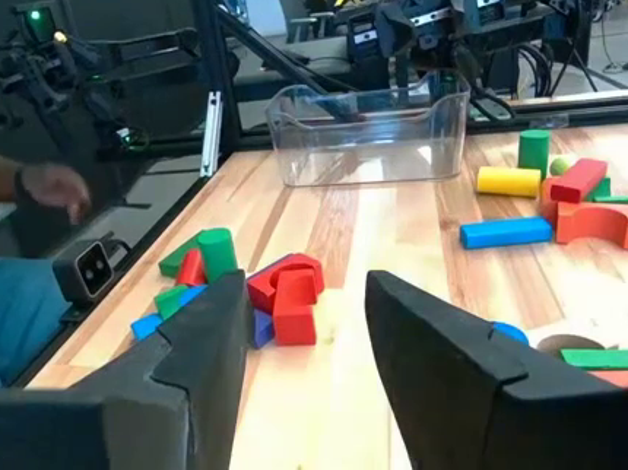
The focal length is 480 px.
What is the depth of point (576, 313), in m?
0.345
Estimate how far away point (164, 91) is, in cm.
88.4
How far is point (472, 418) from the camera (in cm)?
6.4
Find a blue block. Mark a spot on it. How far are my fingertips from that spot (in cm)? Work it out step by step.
Where the fingertips would meet: pixel (314, 292), depth ~ 10.9 cm
Blue block: pixel (495, 234), depth ~ 43.5 cm
Ahead = object depth - fingertip depth = 43.5 - 10.9 = 32.6 cm
Right of the fingertips ~ 19.8 cm
Down from the fingertips ~ 0.2 cm
Distance = sqrt(ahead**2 + right**2 + down**2) = sqrt(32.6**2 + 19.8**2 + 0.2**2) = 38.1 cm
